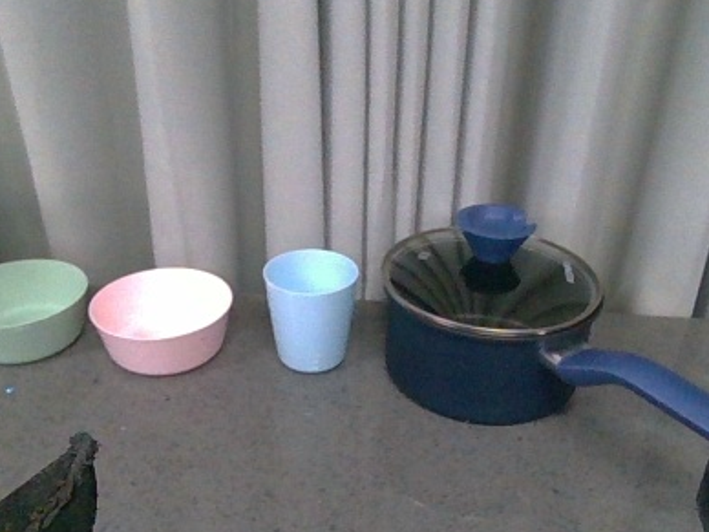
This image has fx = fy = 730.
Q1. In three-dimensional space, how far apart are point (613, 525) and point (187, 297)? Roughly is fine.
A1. 16 in

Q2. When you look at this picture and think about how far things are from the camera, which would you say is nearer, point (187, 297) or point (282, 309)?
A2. point (282, 309)

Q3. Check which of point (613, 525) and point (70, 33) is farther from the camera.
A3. point (70, 33)

